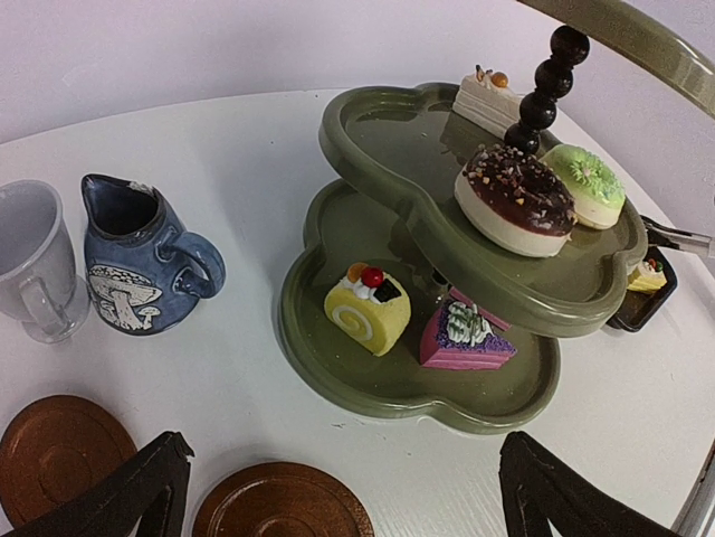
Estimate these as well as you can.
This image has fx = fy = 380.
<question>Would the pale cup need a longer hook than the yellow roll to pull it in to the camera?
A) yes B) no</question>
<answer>B) no</answer>
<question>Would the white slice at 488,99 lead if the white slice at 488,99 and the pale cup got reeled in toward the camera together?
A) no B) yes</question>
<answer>A) no</answer>
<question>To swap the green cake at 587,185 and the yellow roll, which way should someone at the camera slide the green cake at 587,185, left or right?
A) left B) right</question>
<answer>A) left</answer>
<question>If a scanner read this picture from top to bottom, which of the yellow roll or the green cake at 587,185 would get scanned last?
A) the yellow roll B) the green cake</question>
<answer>A) the yellow roll</answer>
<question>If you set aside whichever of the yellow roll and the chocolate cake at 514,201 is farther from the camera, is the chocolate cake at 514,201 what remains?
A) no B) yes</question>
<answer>B) yes</answer>
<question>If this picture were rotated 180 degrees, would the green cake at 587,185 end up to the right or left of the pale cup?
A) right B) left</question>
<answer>B) left</answer>
